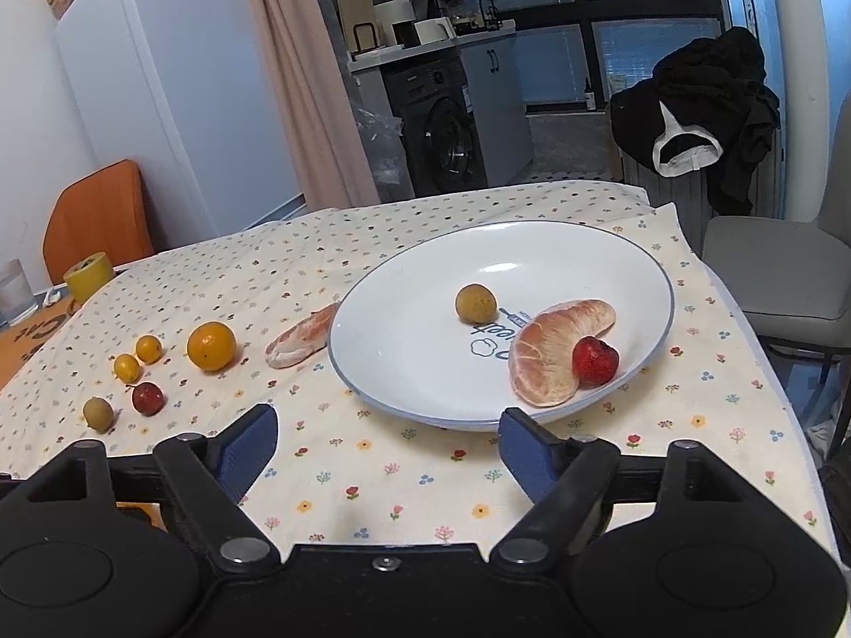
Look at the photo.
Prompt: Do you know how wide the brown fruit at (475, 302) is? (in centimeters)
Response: That'd be about 2.7 cm.

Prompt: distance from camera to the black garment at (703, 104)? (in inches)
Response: I'd estimate 32.9 in.

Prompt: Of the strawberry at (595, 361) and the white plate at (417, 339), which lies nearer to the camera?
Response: The strawberry is the nearer one.

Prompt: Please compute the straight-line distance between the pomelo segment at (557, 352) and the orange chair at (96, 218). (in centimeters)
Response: That's roughly 133.7 cm.

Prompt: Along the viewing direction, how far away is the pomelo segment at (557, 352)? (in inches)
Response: Depth: 9.6 in.

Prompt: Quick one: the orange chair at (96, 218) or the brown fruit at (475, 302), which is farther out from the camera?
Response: The orange chair, it's more distant.

